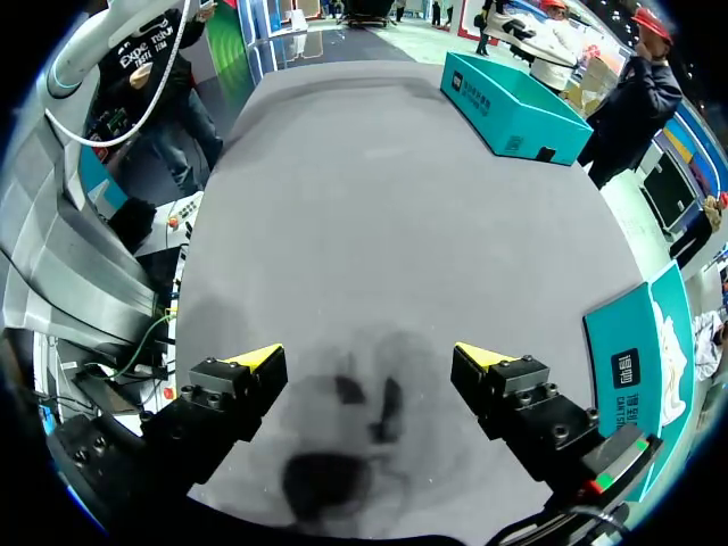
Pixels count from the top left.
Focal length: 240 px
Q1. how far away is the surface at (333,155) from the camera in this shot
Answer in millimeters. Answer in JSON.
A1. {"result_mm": 416}

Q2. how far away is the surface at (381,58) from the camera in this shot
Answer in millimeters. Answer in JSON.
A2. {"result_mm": 2780}

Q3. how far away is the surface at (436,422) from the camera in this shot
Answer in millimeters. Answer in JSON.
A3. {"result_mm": 222}

